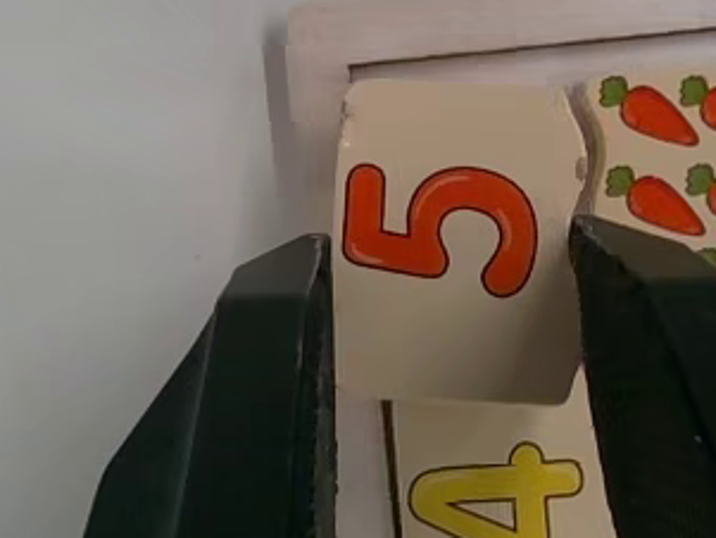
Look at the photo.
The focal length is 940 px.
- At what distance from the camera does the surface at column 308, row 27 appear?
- 12.1 centimeters
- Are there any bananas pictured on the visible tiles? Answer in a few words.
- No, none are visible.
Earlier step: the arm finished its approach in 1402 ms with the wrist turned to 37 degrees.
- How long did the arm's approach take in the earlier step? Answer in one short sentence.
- The approach took 1402 ms.
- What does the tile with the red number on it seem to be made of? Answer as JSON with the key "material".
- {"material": "wood"}
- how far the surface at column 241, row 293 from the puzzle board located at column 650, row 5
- 7.0 centimeters
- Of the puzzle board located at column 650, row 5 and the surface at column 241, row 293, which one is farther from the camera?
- The puzzle board located at column 650, row 5
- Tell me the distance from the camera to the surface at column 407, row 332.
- 9.9 centimeters
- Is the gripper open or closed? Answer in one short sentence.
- The gripper is partly open, with its jaws on either side of a tile.
